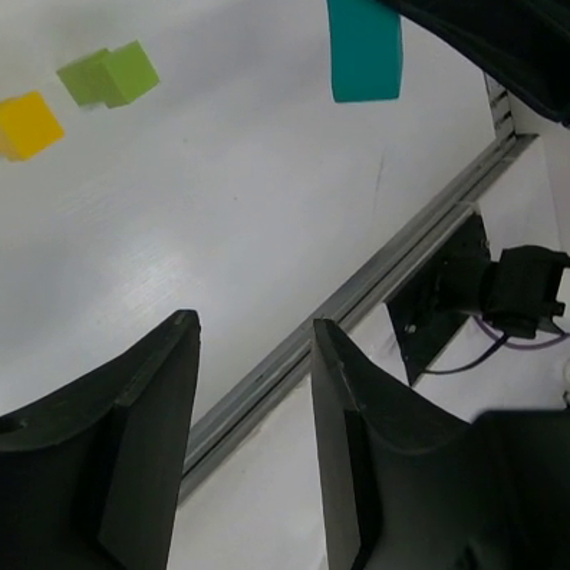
If the robot shifts sideways to the camera's left, does it go away from or toward the lime-green block seen at 78,78?
(A) toward
(B) away from
Answer: (A)
Suppose a hand presses on the camera-view right side of the lime-green block seen at 78,78 and shoves it sideways; will the lime-green block seen at 78,78 go toward the gripper or away from the gripper?
(A) away from the gripper
(B) toward the gripper
Answer: (A)
